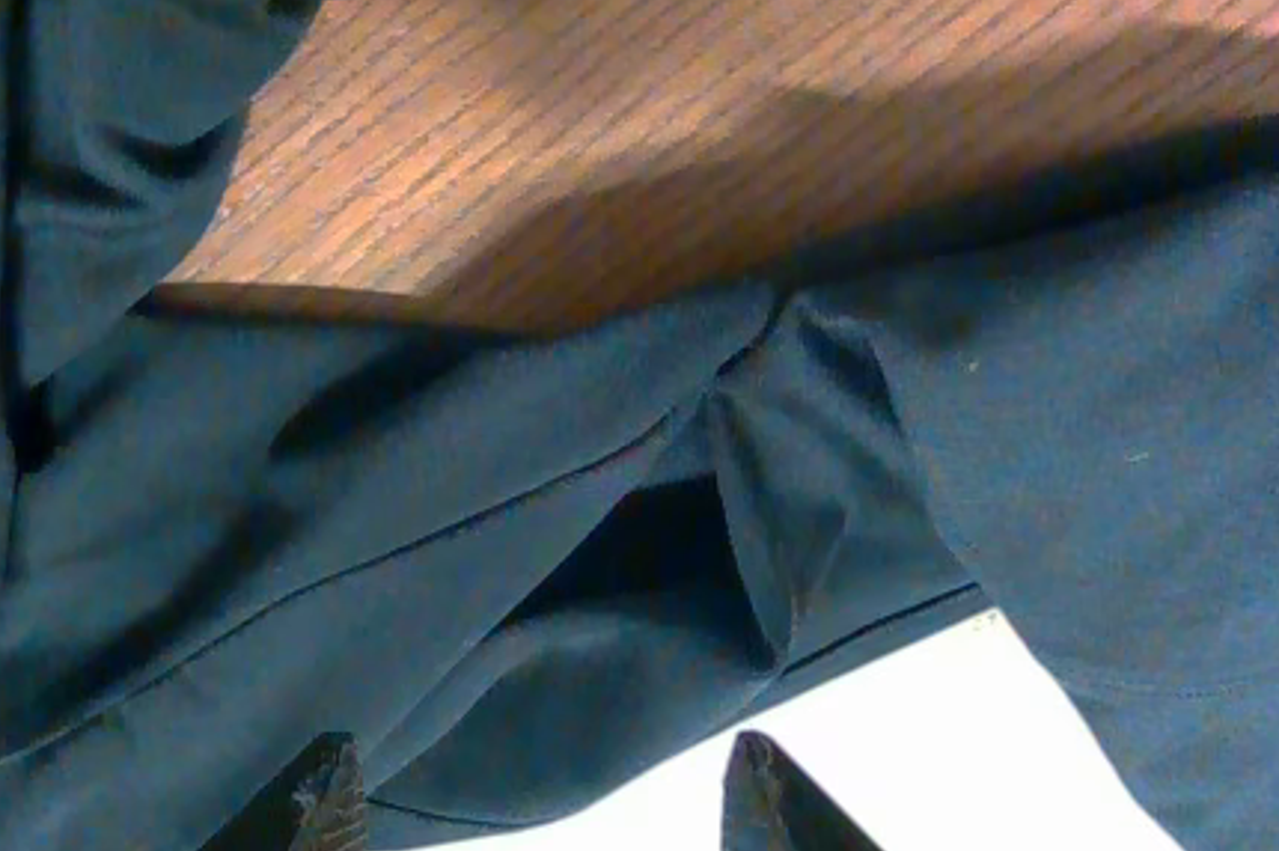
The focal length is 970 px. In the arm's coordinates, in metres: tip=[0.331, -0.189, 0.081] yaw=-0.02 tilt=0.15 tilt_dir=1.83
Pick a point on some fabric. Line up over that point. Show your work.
Fabric: at (55, 543)
Going straight down, the gripper lands at: (567, 516)
Offset right in the image ≈ -0.101 m
Offset up in the image ≈ -0.009 m
Image right, in the arm's axes = (cos(yaw), sin(yaw)) = (cos(-0.02), sin(-0.02)) = (1.000, -0.020)
Image up, in the arm's axes = (-sin(yaw), cos(yaw)) = (0.020, 1.000)
Move = offset right · image right + offset up · image up = -0.101 · (1.000, -0.020) + (-0.009) · (0.020, 1.000) = (-0.101, -0.007) m
New position = tip + move = (0.331, -0.189) + (-0.101, -0.007) = (0.230, -0.196) m
Distance to move = √((-0.101)² + (-0.007)²) = 0.101 m
Lined up before moving (within 0.02 m)? 0.101 ≥ 0.02, so no
